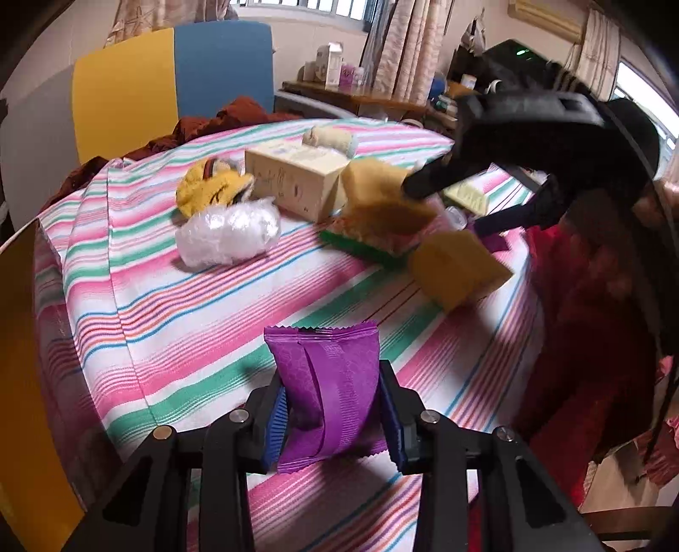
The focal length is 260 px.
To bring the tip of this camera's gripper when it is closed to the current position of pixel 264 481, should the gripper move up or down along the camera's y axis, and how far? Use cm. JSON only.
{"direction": "down", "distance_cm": 5.4}

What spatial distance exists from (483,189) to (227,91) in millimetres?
923

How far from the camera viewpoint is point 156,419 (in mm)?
105

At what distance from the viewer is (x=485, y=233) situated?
21.3 cm

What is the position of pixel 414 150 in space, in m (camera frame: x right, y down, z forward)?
(0.161, -0.292, 0.450)

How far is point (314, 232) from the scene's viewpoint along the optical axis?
22.7 cm

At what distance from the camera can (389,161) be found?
37.7cm

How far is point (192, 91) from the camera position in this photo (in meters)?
0.611

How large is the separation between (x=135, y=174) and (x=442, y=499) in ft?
1.497

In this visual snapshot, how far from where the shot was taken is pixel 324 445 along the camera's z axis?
9.0cm

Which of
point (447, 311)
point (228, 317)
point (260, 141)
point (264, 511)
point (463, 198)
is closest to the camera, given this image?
point (264, 511)

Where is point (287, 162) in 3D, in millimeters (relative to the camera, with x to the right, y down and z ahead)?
(-42, -118, 210)

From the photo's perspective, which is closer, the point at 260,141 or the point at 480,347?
the point at 480,347

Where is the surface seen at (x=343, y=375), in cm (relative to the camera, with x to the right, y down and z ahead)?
(0.3, 3.0, 9.5)

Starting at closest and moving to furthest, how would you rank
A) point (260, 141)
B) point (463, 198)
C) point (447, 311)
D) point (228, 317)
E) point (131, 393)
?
point (131, 393), point (228, 317), point (447, 311), point (463, 198), point (260, 141)

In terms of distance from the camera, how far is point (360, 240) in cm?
20.7

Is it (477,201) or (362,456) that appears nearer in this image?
(362,456)

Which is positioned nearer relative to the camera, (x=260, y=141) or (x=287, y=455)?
(x=287, y=455)

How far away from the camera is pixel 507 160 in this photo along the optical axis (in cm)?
9.7

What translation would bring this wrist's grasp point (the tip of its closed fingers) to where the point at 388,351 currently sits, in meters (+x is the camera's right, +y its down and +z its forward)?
(0.034, 0.000, 0.029)

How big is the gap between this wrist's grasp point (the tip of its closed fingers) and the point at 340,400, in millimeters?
38

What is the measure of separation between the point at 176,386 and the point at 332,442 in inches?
3.63

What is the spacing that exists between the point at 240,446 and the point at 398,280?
0.168 meters

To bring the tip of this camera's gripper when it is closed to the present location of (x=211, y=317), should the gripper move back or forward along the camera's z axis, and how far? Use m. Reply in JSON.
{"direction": "forward", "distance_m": 0.024}

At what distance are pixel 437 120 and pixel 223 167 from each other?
1.765 m

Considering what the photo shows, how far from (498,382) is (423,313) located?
0.078 m

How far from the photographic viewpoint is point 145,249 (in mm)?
183
